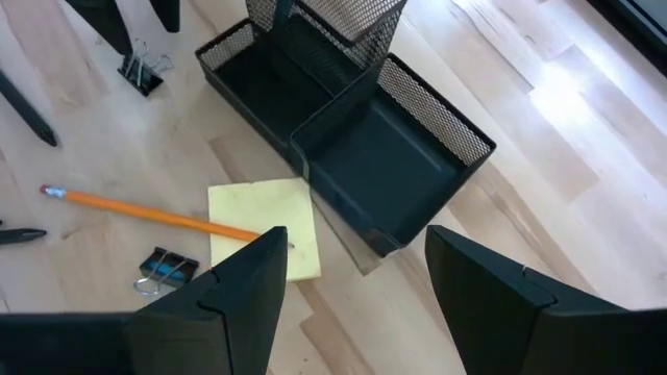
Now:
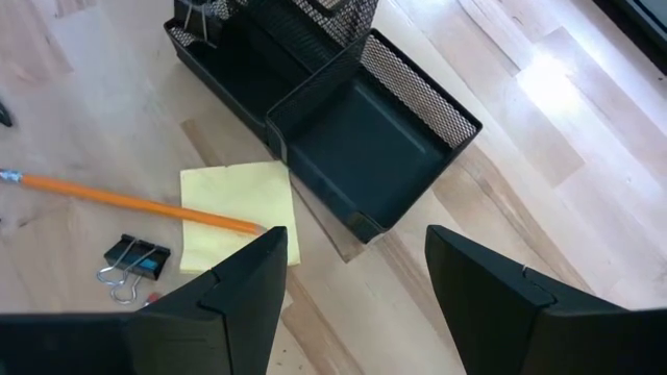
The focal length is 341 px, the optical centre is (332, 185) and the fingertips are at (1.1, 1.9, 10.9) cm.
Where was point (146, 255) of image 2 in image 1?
[177, 267]
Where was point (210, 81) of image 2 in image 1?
[235, 103]
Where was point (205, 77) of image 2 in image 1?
[232, 99]
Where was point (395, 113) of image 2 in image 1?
[411, 131]
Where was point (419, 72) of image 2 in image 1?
[435, 94]
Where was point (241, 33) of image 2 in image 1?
[264, 57]
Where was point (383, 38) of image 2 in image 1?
[400, 61]
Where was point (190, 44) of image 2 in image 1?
[217, 67]
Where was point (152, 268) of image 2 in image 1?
[182, 279]
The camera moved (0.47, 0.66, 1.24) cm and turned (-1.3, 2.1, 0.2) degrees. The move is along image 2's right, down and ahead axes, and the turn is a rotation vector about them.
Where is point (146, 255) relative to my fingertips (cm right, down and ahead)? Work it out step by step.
Match in image 1: (177, 267)
Lens distortion: small
Without the rotation = (177, 267) rotated by (1.3, -2.1, -0.2) degrees = (163, 261)
Disparity in x = 163 - 146 = 17 px
Pixels from centre = 163 - 332 = -169 px
Depth = (focal length * move right - pixels from centre * move ahead) / disparity = (341 * 0.47 - (-169) * 1.24) / 17 = (160.27 - (-209.56)) / 17 = 369.83 / 17 = 21.8 cm
Right of the camera = (x - centre x) * depth / focal length = (146 - 332) * 21.8 / 341 = -11.9 cm
Down from the camera = (y - centre y) * depth / focal length = (255 - 185) * 21.8 / 341 = 4.5 cm
Offset = (right, down, depth) - fingertips = (-11.9, 4.5, 21.8) - (1.1, 1.9, 10.9) = (-13.0, 2.6, 10.9) cm
Would the fingertips close on that exact spot? no
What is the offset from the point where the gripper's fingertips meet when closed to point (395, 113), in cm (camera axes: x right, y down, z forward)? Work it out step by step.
Match in image 1: (411, 131)
Lens distortion: small, but the point shifts too little to triangulate reliably
Estimated depth: about 27.5 cm
Right of the camera = (x - centre x) * depth / focal length = (395 - 332) * 27.5 / 341 = 5.1 cm
Down from the camera = (y - centre y) * depth / focal length = (113 - 185) * 27.5 / 341 = -5.8 cm
Offset = (right, down, depth) - fingertips = (5.1, -5.8, 27.5) - (1.1, 1.9, 10.9) = (4.0, -7.7, 16.6) cm
Would the fingertips close on that exact spot? no
